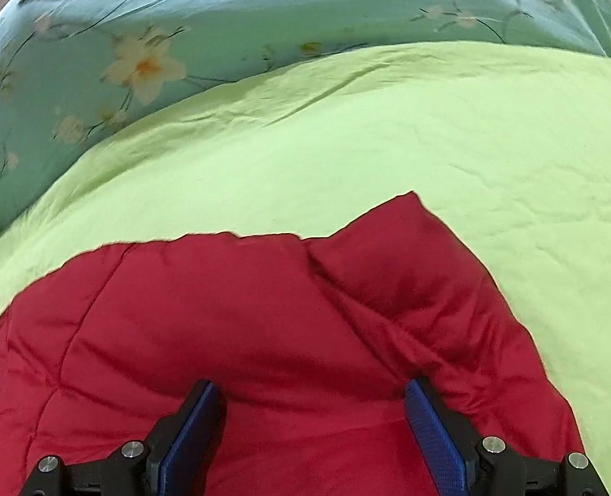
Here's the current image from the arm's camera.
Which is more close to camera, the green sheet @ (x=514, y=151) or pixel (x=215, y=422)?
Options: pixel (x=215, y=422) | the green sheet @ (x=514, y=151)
pixel (x=215, y=422)
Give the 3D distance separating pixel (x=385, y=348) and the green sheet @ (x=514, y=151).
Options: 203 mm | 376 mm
203 mm
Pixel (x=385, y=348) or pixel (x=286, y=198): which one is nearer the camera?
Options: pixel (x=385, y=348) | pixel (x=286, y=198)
pixel (x=385, y=348)
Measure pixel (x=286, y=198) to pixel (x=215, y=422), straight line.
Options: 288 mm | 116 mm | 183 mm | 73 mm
183 mm
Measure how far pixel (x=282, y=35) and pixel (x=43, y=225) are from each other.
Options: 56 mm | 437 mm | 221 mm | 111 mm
437 mm
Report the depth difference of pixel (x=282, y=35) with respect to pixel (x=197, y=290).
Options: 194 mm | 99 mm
194 mm
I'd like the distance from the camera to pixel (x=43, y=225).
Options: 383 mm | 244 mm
383 mm
